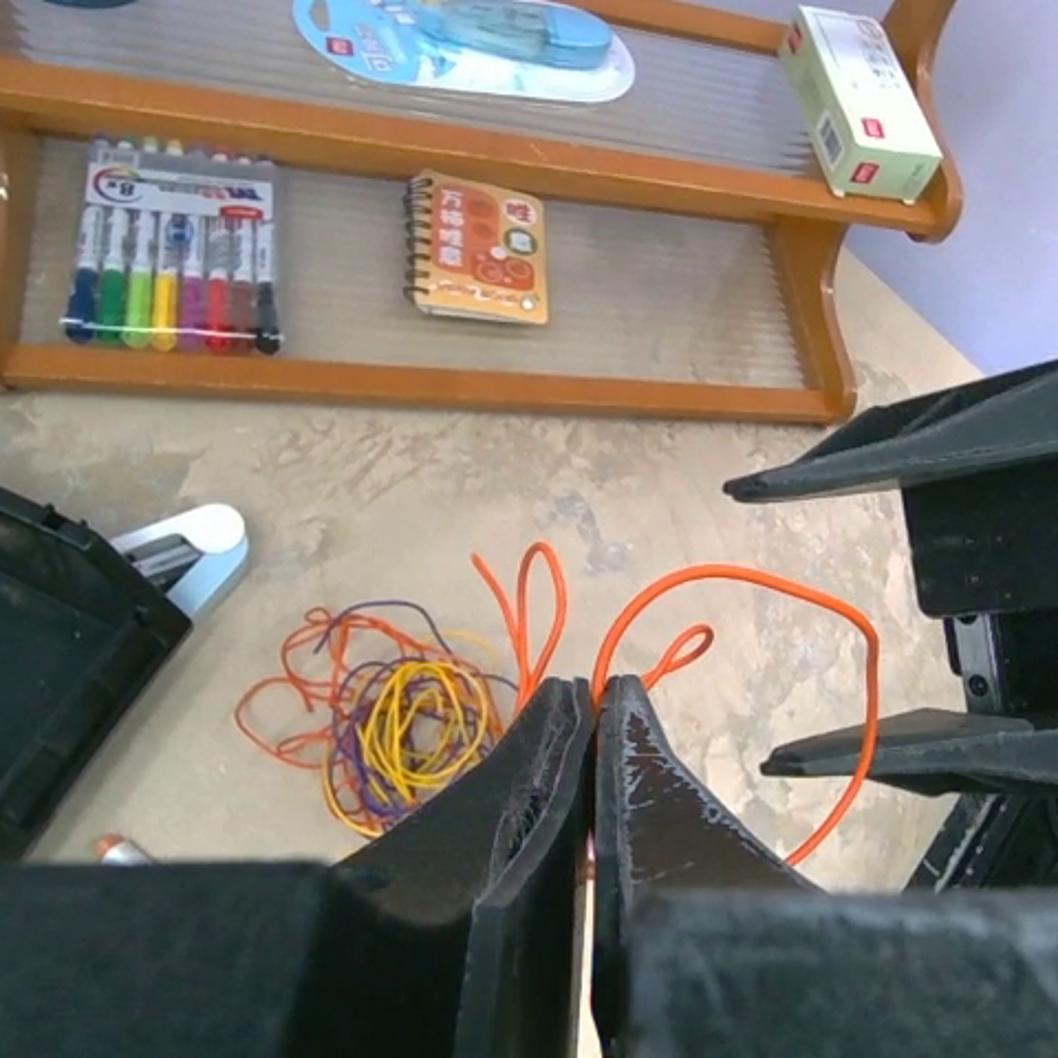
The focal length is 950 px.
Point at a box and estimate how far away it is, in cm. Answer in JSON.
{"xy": [858, 100], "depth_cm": 49.7}
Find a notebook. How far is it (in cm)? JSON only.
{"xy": [474, 217], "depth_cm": 58.8}
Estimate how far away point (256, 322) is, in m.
0.498
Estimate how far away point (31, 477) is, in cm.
45.9
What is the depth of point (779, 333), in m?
0.670
